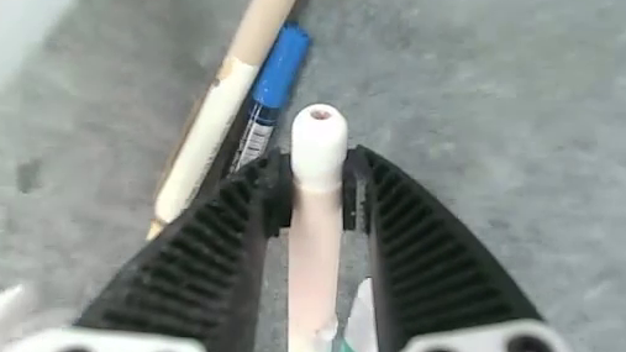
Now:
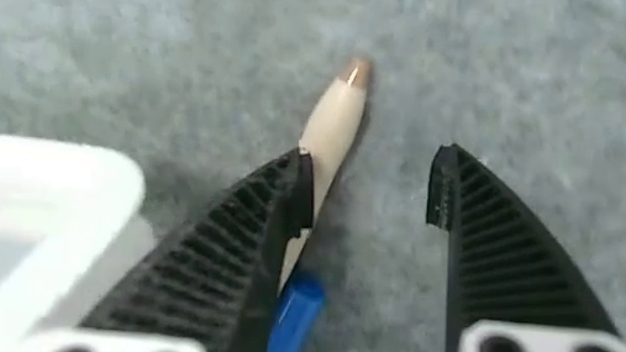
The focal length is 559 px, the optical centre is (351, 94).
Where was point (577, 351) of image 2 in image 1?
on the gripper
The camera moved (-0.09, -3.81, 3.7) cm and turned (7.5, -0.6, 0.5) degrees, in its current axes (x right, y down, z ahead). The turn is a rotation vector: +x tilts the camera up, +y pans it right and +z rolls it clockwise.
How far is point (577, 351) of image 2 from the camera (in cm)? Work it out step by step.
Same point in image 1: it moves with the camera, so can't triangulate
Depth ≈ 7.5 cm
